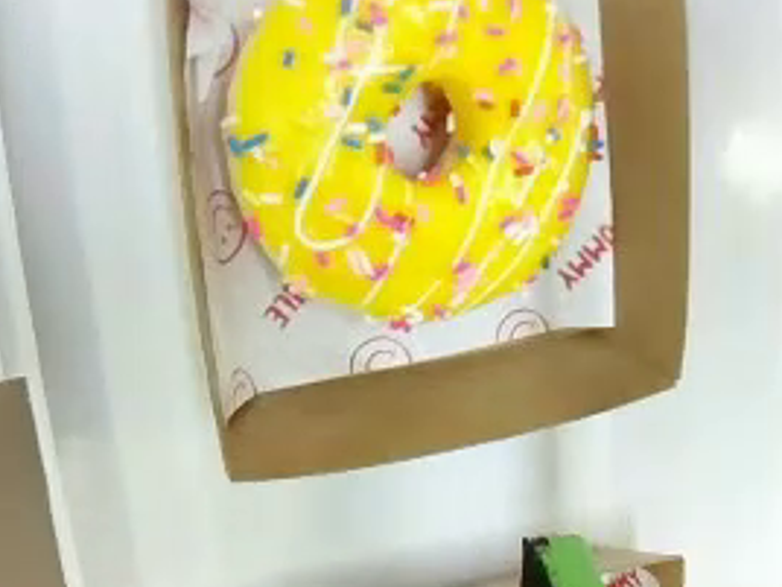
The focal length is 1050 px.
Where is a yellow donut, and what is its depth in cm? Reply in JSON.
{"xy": [407, 13], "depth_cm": 22.6}
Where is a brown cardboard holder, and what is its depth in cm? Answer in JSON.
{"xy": [407, 413], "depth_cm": 26.3}
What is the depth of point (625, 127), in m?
0.277
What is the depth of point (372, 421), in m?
0.260
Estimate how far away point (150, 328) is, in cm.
26.0
